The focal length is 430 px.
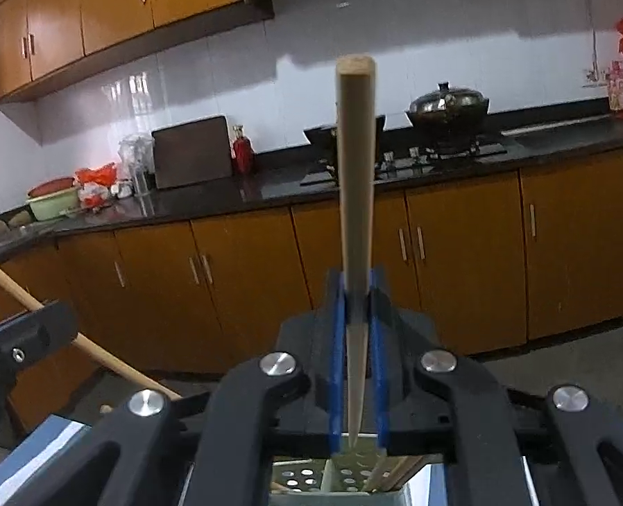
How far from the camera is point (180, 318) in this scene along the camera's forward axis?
166.0 cm

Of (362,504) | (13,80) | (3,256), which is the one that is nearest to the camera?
(362,504)

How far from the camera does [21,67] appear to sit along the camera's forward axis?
1.671m

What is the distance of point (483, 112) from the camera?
4.555ft

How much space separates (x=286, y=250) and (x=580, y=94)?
145.9cm

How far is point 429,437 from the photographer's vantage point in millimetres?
68

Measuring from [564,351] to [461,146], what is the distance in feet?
2.876

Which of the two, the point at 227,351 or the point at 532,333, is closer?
the point at 532,333

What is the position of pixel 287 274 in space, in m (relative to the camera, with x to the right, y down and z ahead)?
(-0.083, 0.074, 1.489)

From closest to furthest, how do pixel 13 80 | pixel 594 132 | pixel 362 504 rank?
pixel 362 504
pixel 594 132
pixel 13 80

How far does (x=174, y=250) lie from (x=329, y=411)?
1.564 m

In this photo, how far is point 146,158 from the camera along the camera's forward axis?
6.460 ft

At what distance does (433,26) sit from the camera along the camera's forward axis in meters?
1.591

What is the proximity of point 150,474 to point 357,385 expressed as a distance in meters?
0.073

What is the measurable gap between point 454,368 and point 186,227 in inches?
59.50

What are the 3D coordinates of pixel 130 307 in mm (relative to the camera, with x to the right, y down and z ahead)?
(-768, 254, 1701)

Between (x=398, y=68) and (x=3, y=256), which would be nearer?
(x=3, y=256)

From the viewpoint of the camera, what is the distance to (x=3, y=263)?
1.389 meters

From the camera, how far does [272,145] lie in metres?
1.912

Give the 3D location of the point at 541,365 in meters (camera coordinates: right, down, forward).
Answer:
(0.810, 0.443, 1.355)

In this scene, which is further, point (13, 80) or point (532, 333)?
point (13, 80)

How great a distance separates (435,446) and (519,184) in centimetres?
134.5

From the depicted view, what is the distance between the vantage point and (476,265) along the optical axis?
135.3cm
